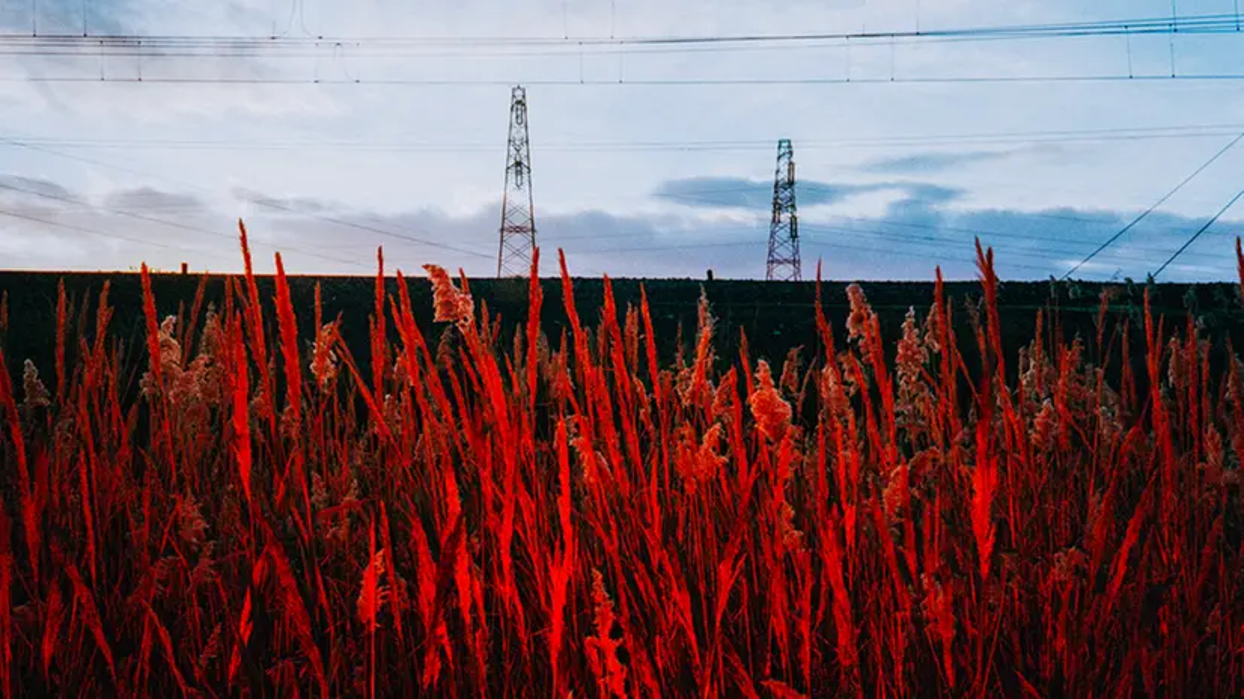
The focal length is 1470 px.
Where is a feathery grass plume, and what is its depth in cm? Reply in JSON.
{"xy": [241, 410], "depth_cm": 178.9}
